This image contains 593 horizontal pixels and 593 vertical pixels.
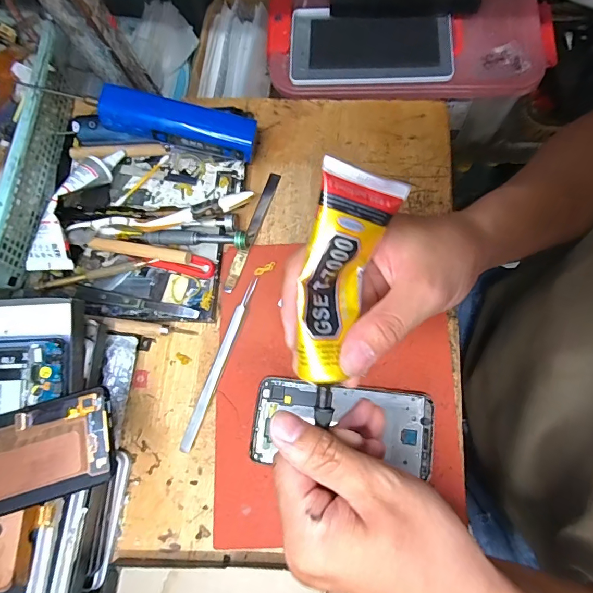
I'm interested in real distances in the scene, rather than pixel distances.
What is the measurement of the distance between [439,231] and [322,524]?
0.541ft

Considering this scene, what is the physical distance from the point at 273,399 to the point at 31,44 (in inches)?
15.50

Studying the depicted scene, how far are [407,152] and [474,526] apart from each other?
0.403 metres

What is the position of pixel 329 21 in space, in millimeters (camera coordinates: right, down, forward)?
(42, -318, 468)

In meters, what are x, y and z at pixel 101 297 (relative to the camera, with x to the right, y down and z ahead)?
(-0.169, 0.000, 0.387)

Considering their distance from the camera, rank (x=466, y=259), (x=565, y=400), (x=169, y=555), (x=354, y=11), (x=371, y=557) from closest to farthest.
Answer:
(x=371, y=557), (x=466, y=259), (x=565, y=400), (x=169, y=555), (x=354, y=11)

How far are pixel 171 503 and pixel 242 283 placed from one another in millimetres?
193

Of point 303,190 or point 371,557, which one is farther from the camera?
point 303,190

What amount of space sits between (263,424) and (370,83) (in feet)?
1.233

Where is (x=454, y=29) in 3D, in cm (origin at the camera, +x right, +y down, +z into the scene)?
(18.5, -30.8, 45.4)

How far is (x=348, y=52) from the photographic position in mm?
462

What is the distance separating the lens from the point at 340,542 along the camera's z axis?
0.192 meters

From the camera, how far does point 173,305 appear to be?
39.0 centimetres

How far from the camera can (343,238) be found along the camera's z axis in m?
0.209

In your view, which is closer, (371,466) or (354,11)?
(371,466)

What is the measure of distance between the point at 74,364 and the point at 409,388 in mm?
264

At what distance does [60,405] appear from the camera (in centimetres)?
31.1

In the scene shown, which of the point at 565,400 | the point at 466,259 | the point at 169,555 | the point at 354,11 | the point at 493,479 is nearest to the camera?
the point at 466,259

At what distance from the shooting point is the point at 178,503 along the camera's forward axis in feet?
1.180

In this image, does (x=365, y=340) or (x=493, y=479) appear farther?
(x=493, y=479)

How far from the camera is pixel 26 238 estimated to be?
1.309ft

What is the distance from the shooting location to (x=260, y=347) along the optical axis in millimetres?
375

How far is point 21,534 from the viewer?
0.296 m
